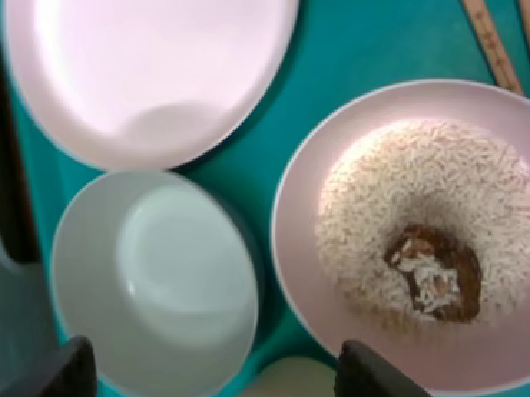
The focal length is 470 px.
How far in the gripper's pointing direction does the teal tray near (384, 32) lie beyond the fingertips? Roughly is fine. Still 0.16 meters.
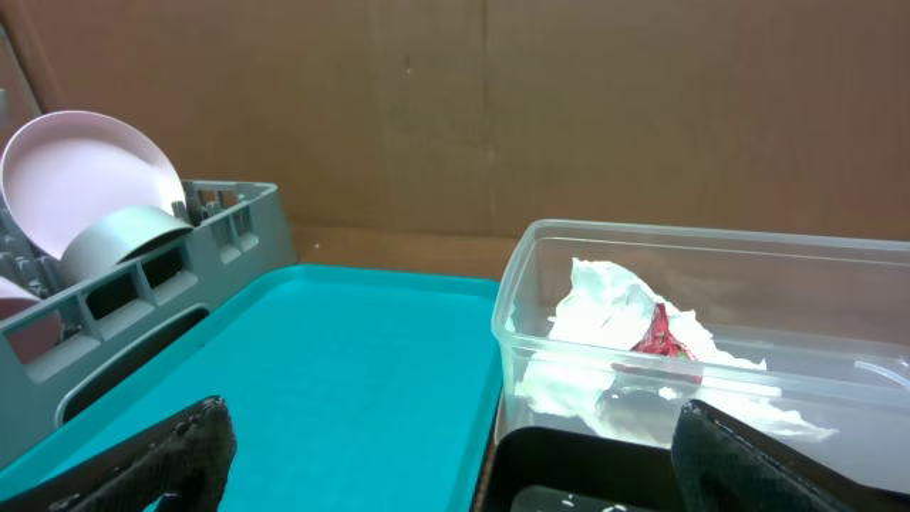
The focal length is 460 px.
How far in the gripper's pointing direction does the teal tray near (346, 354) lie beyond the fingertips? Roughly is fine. Still 0.27 meters.
